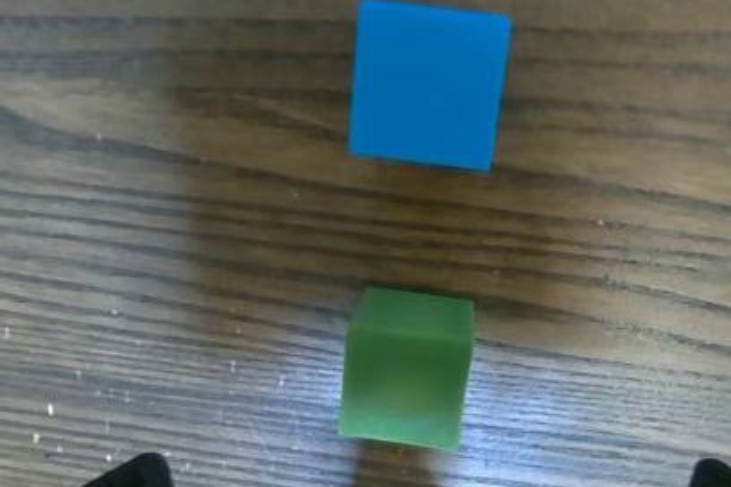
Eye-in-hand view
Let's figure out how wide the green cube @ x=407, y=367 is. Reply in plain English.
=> Something like 1.0 inches.
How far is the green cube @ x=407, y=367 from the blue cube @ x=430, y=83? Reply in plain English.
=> 2.2 inches
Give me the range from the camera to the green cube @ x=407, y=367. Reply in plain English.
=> 4.7 inches.
